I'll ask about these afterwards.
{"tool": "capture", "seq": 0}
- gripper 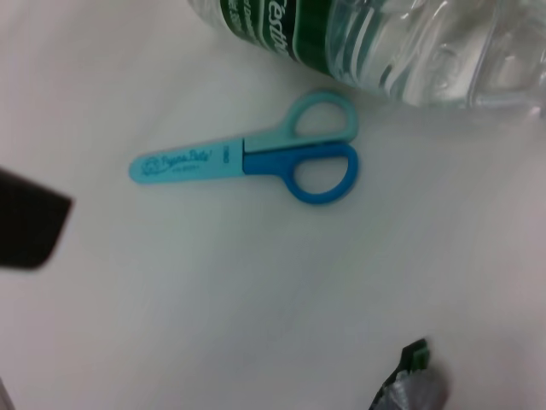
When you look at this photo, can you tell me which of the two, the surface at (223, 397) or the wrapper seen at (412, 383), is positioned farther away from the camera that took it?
surface at (223, 397)
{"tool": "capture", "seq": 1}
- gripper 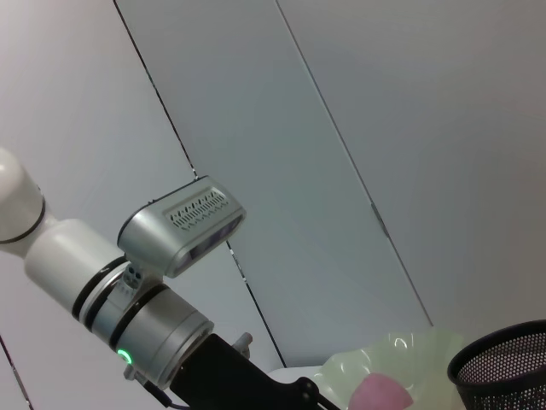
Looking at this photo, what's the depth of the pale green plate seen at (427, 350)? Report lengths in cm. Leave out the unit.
58.9
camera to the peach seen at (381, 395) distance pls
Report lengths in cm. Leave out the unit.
50.5
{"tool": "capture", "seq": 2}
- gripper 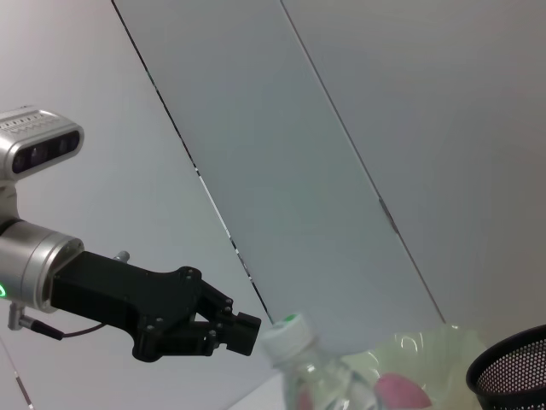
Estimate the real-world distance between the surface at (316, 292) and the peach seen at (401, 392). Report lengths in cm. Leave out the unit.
32.7
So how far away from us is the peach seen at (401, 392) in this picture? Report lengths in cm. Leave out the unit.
48.7
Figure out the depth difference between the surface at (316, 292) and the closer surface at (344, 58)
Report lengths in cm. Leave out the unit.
21.9
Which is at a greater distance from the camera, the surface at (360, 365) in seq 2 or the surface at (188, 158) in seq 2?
surface at (188, 158) in seq 2
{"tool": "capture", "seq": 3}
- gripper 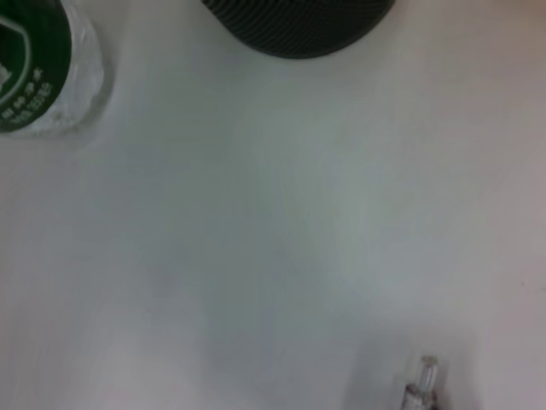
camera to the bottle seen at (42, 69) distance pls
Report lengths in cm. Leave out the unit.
17.0
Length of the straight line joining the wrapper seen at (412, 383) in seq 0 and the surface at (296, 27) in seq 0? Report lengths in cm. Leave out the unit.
13.8
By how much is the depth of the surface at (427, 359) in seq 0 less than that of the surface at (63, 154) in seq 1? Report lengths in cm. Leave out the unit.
67.6
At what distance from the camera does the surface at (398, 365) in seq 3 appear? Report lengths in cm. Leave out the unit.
18.8
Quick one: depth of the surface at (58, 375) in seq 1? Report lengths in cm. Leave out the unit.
79.2
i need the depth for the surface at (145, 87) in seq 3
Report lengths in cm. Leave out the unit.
20.9
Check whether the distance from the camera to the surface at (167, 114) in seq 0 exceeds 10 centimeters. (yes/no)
yes
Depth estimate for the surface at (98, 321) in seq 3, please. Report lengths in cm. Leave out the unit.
21.4
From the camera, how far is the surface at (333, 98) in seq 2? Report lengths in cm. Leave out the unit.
62.4
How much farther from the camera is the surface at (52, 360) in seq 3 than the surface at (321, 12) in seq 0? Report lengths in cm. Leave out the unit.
3.1
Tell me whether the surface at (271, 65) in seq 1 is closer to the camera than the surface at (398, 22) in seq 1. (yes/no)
no
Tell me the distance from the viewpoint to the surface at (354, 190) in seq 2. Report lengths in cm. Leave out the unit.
65.6
